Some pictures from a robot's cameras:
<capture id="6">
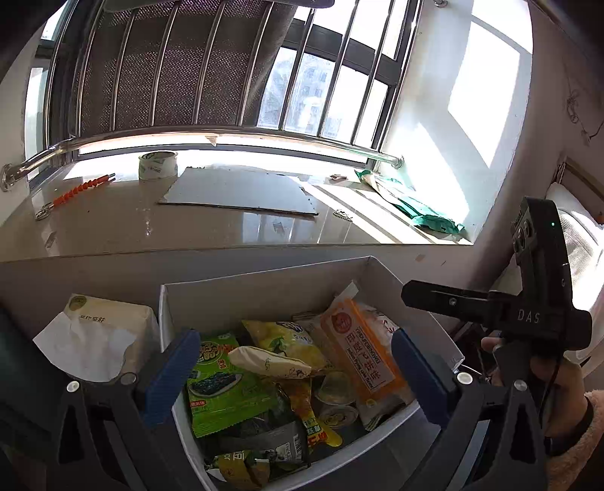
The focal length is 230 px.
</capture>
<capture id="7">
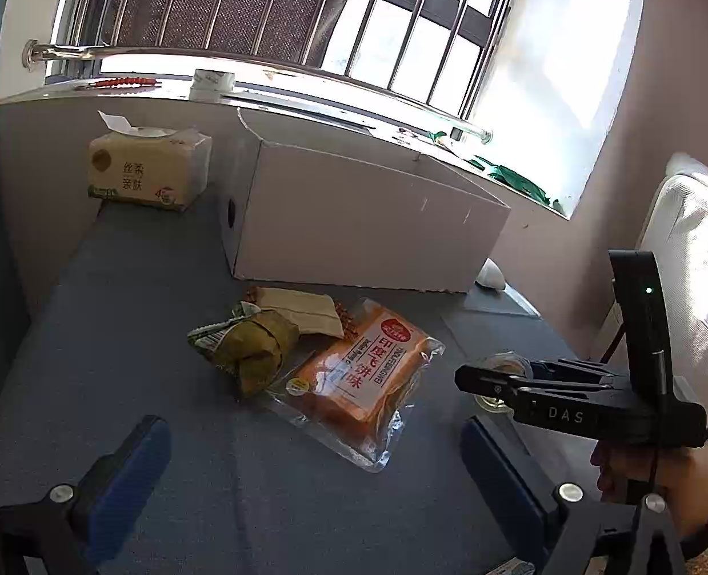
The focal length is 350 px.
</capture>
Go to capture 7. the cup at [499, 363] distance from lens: 9.6 inches
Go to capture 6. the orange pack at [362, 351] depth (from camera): 10.1 inches
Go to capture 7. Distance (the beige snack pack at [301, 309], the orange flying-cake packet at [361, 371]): 2.5 inches
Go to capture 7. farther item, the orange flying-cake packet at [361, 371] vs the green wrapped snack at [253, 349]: The orange flying-cake packet
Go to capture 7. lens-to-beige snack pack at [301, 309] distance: 10.0 inches
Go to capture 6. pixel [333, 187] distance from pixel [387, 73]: 22.6 inches
